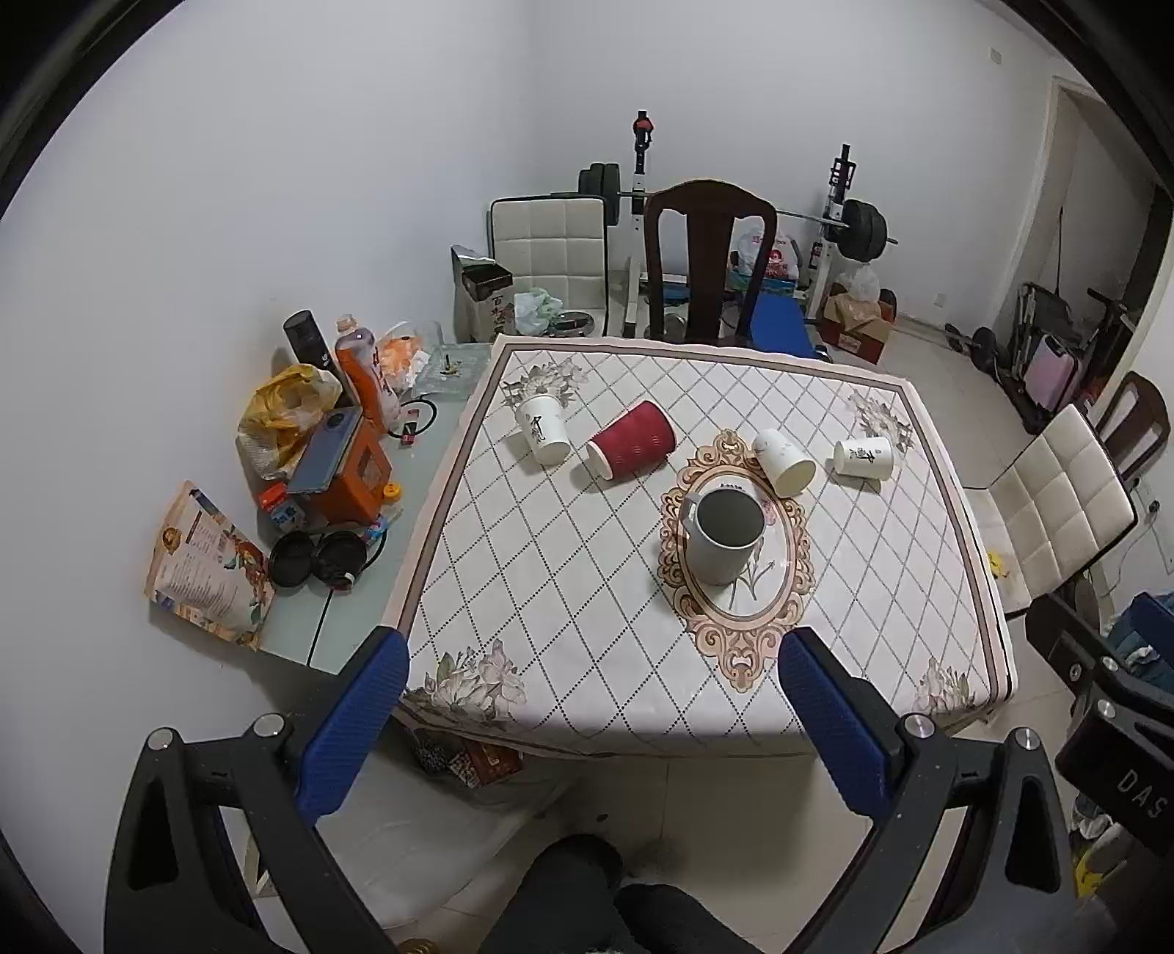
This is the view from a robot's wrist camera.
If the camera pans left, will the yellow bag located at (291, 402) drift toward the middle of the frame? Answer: yes
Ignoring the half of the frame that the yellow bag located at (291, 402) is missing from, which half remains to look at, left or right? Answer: left
